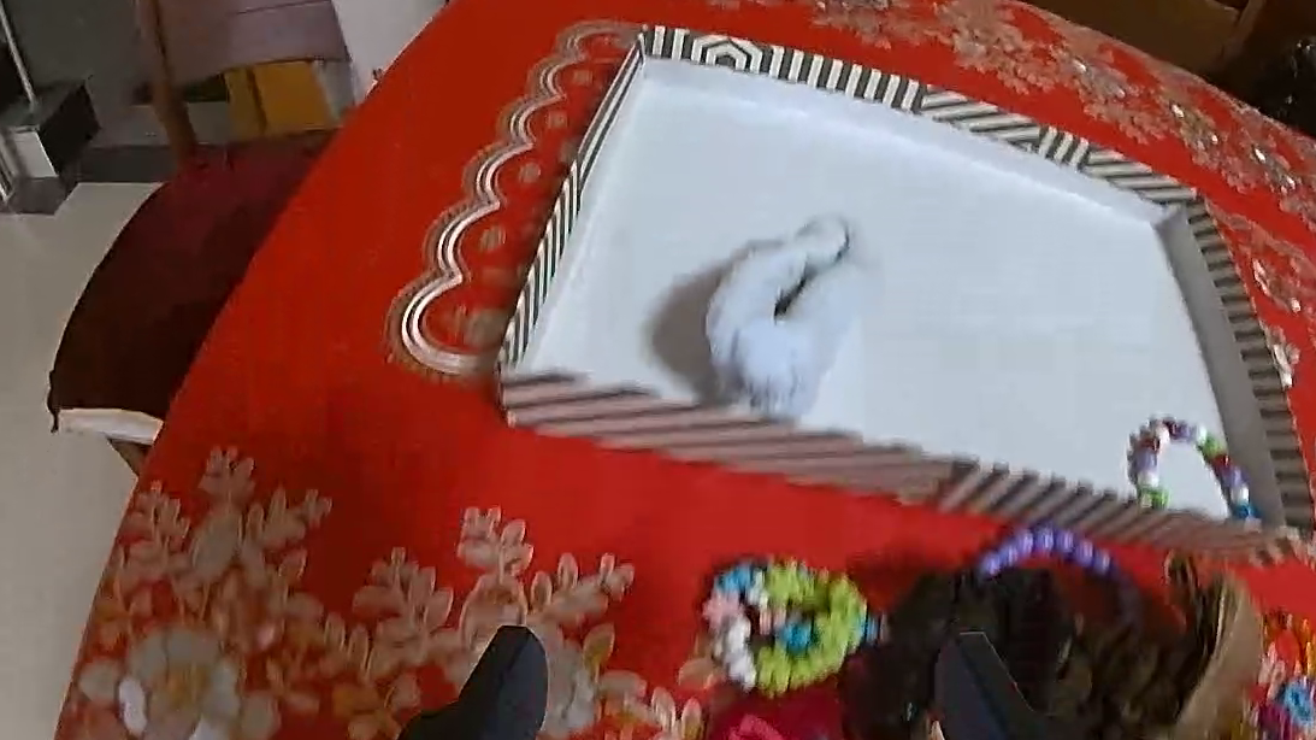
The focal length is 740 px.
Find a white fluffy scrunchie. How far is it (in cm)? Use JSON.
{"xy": [784, 307], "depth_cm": 23.4}
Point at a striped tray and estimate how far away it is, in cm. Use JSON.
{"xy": [556, 383], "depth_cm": 21.4}
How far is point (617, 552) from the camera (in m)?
0.227
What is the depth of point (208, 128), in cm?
124.0
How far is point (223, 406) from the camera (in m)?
0.224
